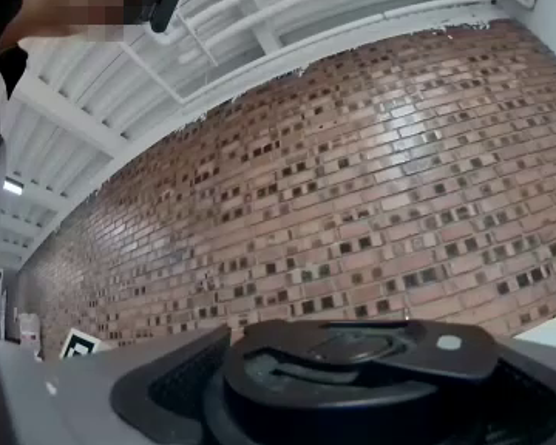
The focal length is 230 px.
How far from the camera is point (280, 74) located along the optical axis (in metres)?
1.382

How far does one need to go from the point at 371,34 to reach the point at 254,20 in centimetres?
73.0

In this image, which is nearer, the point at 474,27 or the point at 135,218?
the point at 474,27

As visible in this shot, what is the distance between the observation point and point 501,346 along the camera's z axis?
6.0 cm

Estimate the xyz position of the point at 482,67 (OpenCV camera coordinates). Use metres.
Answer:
(0.977, -0.823, 0.752)

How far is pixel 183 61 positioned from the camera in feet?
4.586

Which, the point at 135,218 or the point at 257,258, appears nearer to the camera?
the point at 257,258

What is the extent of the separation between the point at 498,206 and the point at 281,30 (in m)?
1.814

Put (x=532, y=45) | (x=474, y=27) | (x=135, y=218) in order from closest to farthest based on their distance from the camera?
(x=532, y=45) < (x=474, y=27) < (x=135, y=218)

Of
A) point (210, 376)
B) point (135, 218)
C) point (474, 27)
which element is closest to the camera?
point (210, 376)

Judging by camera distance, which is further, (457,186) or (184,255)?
(184,255)

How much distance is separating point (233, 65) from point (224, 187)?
1.135m

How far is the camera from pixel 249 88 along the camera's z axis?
1474 mm

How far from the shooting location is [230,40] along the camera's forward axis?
1.527 metres

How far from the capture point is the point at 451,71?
83.2 centimetres

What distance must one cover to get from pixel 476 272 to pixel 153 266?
5.254 ft

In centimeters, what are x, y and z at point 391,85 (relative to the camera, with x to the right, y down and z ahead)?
(53.0, -69.8, 97.2)

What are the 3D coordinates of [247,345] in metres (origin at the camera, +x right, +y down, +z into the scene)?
(-0.016, 0.056, 0.104)

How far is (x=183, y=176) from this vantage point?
147.6 centimetres

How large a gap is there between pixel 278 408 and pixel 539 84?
153.5cm

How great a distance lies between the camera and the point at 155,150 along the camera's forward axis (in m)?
1.786

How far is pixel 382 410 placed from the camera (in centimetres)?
5.7

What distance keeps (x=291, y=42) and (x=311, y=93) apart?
72.9cm
